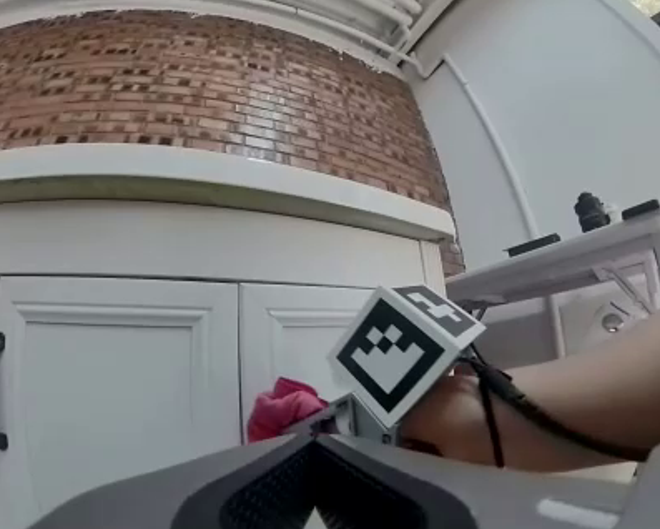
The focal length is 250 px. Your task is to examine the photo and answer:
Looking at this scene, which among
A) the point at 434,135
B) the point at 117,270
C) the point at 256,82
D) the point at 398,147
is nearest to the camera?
the point at 117,270

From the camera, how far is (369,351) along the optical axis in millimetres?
155

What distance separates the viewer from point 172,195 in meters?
0.25

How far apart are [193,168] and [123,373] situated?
22.6 cm

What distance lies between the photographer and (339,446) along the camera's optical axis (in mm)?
83

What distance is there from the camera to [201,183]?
0.25 m

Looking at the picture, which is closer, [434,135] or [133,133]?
[133,133]

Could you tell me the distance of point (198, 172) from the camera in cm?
24.8

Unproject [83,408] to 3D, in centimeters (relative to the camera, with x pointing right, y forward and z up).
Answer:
(-23.9, 15.0, -13.0)

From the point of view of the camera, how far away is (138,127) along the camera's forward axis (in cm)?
72.0

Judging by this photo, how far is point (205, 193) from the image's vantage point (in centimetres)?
26.4

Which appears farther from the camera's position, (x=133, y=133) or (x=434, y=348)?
(x=133, y=133)

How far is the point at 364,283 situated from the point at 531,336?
973mm

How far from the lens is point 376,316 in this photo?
160 mm

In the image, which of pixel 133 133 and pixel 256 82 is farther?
pixel 256 82

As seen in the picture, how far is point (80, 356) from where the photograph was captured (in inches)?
6.57

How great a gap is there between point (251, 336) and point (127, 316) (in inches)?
5.26

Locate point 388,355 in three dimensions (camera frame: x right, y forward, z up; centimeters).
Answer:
(3.7, 14.7, -5.5)

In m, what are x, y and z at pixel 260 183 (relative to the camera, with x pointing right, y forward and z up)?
(-0.077, 0.278, 0.093)

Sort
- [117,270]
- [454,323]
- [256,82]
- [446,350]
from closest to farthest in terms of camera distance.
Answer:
[446,350] → [454,323] → [117,270] → [256,82]

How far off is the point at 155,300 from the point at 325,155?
964 mm

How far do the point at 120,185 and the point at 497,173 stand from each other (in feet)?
4.79

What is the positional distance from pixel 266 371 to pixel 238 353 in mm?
37
